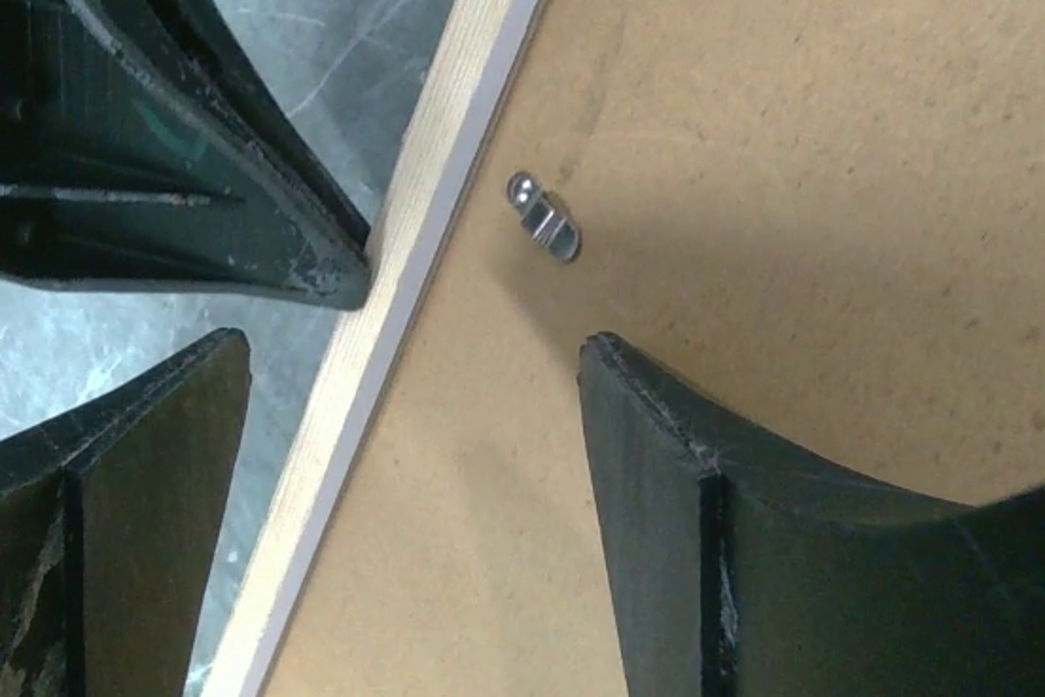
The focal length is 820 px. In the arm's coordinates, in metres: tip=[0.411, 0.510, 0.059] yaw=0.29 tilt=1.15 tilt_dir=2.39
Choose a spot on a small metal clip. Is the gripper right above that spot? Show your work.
Small metal clip: at (546, 220)
Spot straight below the gripper: (532, 339)
Error right in the image ~ 0.006 m
Error up in the image ~ 0.024 m
Image right, in the arm's axes = (cos(yaw), sin(yaw)) = (cos(0.29), sin(0.29)) = (0.958, 0.286)
Image up, in the arm's axes = (-sin(yaw), cos(yaw)) = (-0.286, 0.958)
Move = error right * image right + error up * image up = 0.006 * (0.958, 0.286) + 0.024 * (-0.286, 0.958) = (-0.001, 0.025) m
Target = tip + move = (0.411, 0.510) + (-0.001, 0.025) = (0.410, 0.535) m
Distance to move = sqrt((-0.001)**2 + 0.025**2) = 0.025 m
Lined up (within 0.02 m)? 0.025 >= 0.02, so no
